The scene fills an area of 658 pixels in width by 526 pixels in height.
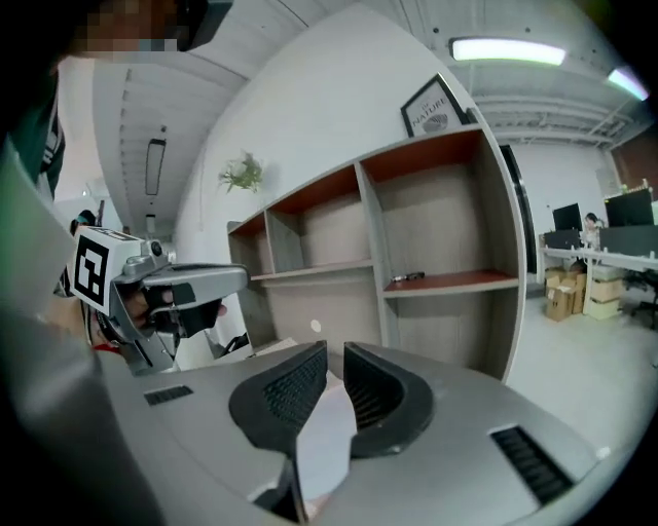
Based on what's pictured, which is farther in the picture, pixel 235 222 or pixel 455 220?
pixel 235 222

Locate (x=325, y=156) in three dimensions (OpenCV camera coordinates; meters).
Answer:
(-0.023, -0.375, 0.477)

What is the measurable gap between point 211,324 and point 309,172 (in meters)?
0.55

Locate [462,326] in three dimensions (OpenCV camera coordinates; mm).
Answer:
(311, 148, 294)

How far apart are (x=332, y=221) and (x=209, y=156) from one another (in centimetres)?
173.8

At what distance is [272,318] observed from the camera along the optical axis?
29.02 inches

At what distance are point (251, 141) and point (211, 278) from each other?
1013 mm

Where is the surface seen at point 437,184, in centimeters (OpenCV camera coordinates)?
(25.9, -19.7, 31.5)

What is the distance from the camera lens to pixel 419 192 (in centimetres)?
34.1

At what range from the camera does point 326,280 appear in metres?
0.52

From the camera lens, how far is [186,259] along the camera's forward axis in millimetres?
2001

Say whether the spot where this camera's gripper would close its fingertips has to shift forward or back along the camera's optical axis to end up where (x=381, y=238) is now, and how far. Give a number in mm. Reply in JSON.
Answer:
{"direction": "forward", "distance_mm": 233}

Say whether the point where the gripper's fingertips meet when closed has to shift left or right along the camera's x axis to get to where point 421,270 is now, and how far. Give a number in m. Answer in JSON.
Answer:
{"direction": "right", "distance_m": 0.235}

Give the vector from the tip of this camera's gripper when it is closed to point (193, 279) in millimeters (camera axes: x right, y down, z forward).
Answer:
(-126, -38, 14)

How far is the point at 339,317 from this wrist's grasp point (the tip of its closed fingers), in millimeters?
420

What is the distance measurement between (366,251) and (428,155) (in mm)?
284

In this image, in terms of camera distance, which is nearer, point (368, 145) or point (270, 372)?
point (270, 372)

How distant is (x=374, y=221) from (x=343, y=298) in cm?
27.6

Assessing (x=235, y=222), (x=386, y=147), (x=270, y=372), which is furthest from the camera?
(x=235, y=222)

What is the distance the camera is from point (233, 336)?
111.8cm

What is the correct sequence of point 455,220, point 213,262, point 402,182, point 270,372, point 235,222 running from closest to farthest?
point 270,372
point 455,220
point 402,182
point 235,222
point 213,262

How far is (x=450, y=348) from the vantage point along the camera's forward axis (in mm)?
304

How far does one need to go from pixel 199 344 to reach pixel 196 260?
1093mm

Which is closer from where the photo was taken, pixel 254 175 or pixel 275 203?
pixel 275 203

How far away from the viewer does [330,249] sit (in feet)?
1.66

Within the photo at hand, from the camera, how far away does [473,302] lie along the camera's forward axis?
0.912ft

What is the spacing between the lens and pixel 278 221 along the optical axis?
1.633ft
